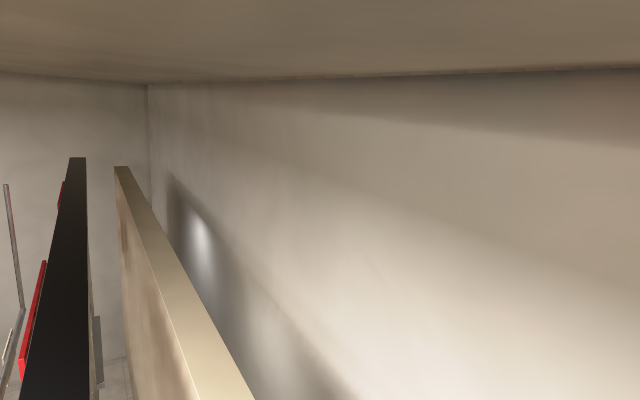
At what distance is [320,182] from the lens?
1.037m

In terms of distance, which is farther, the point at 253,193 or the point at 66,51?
the point at 253,193

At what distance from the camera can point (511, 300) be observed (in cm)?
57.7

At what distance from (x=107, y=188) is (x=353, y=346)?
12.194ft

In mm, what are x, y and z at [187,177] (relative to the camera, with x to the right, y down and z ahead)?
(-904, -153, 2473)

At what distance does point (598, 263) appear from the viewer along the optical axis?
1.554 feet

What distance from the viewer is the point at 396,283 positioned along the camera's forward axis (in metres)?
0.799

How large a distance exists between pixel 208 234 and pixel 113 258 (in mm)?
2554

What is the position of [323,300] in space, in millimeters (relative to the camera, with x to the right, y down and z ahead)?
(10, 295, 1066)

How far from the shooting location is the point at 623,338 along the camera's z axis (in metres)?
0.456

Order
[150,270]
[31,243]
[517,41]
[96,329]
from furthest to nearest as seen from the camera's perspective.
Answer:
[31,243] > [96,329] > [150,270] > [517,41]

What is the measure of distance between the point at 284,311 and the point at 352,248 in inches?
19.99

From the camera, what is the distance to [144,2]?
12.28 inches

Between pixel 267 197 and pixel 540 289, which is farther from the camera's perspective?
pixel 267 197

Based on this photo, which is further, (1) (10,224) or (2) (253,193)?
(1) (10,224)

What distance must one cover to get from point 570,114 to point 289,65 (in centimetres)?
48.9

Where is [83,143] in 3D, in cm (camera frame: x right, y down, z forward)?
(-234.8, -56.1, 359.9)

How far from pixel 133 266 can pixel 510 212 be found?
1851 mm

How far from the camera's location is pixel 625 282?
45.1 cm

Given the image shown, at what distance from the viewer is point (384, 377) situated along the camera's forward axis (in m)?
0.854

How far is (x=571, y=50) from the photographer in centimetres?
36.3

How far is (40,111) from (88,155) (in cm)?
53.8

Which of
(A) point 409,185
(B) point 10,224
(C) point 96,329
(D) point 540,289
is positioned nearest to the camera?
(D) point 540,289
